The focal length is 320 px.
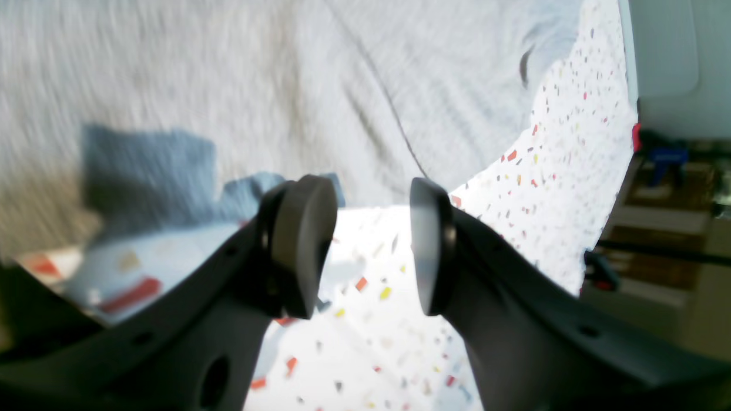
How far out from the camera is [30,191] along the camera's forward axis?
0.11m

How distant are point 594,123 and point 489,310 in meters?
0.58

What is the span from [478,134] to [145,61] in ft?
0.84

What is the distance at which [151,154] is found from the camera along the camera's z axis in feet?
0.45

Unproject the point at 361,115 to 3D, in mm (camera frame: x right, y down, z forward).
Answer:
(-3, -58, 209)

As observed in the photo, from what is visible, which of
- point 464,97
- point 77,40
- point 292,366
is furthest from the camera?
point 464,97

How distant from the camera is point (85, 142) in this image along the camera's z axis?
0.398ft

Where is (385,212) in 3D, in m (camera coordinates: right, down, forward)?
(0.014, 0.005, 0.230)

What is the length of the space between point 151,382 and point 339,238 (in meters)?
0.16

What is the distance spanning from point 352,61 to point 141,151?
0.13m

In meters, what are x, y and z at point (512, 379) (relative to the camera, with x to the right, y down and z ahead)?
(0.030, 0.036, 0.066)

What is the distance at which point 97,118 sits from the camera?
12.3 centimetres

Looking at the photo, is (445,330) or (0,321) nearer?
(0,321)

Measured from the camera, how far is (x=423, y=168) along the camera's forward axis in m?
0.25

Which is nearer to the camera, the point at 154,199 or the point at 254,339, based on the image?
the point at 254,339

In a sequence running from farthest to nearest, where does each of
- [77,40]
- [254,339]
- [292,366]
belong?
[292,366]
[77,40]
[254,339]

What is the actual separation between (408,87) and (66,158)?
0.645 feet

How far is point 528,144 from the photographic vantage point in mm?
371

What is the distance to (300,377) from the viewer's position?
0.20 meters

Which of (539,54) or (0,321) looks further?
(539,54)

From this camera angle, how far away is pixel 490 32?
0.29m

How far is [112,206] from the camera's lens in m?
0.13

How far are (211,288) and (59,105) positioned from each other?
0.357 feet
